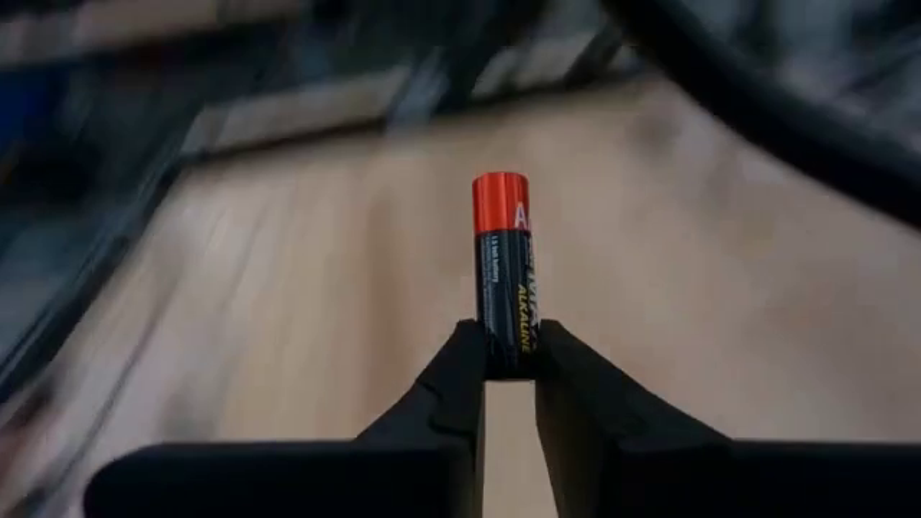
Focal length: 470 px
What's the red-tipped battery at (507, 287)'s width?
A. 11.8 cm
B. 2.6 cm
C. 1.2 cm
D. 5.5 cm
C. 1.2 cm

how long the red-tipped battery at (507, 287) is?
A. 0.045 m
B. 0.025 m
A. 0.045 m

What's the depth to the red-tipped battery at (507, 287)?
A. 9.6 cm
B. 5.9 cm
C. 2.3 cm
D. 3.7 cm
A. 9.6 cm

